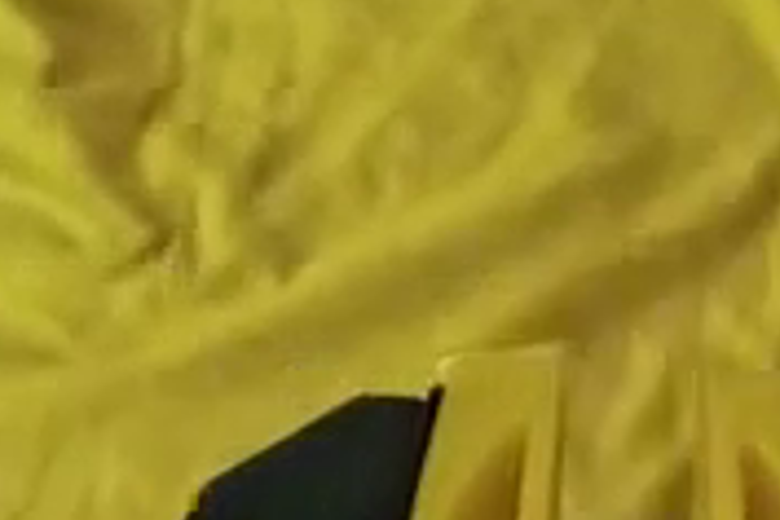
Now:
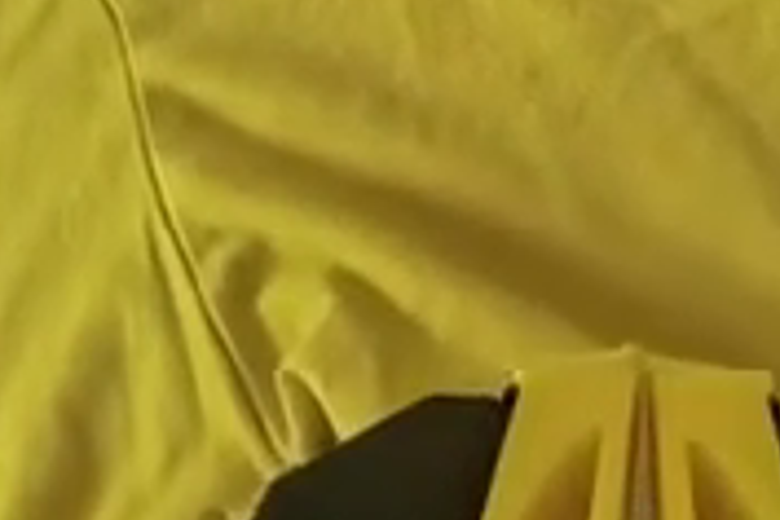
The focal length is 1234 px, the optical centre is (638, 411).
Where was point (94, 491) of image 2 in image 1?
out of view
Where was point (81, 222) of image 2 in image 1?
out of view
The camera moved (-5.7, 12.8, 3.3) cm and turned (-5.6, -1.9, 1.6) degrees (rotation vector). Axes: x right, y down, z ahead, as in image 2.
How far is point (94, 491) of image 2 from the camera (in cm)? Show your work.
Same point in image 1: out of view, so can't triangulate
Depth by eye ≈ 28.1 cm
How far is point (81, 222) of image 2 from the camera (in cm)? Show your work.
Same point in image 1: out of view, so can't triangulate
Depth by eye ≈ 28.8 cm
